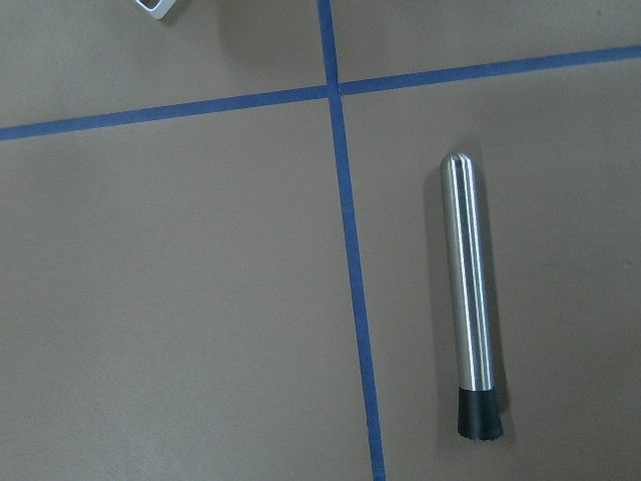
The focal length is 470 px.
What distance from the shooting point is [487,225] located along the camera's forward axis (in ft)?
1.169

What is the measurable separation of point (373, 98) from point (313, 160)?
0.214 feet

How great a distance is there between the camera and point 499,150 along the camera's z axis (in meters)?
0.354

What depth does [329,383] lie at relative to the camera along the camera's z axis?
1.196 feet

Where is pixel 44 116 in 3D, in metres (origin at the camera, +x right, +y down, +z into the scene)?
(-0.218, -0.100, 0.366)

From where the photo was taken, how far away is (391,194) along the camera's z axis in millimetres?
358

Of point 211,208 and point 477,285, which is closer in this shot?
point 477,285

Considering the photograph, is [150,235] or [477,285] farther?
[150,235]

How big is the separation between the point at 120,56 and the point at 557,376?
41.9 cm

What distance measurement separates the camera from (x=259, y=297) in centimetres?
36.5

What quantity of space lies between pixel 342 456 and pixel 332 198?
0.663 feet

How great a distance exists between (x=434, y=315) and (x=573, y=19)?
0.247m

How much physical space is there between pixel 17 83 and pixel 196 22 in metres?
0.151

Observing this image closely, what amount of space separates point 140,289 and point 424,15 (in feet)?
0.998

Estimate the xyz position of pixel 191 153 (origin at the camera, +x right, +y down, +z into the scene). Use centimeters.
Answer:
(-10.1, -7.0, 36.3)

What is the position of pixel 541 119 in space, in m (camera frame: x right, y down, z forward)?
(0.167, -0.094, 0.352)

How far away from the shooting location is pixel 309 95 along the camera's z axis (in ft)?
1.175

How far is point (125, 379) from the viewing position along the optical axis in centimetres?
37.1

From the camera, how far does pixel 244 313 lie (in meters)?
0.365

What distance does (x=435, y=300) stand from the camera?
1.179 feet
